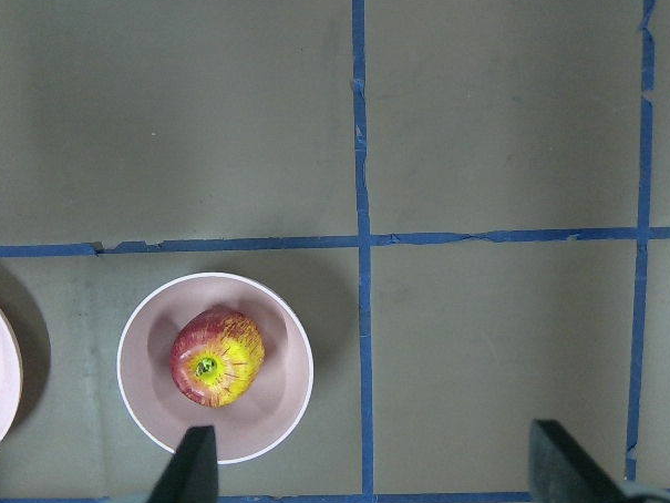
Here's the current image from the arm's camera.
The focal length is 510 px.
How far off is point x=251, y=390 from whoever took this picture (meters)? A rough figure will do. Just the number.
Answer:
0.45
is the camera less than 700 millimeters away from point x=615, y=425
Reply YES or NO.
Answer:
YES
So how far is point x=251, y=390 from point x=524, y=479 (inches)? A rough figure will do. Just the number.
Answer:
10
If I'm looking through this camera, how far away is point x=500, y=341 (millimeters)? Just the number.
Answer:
445
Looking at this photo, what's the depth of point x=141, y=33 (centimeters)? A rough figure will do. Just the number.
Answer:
42
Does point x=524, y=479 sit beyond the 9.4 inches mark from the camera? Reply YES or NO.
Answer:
YES
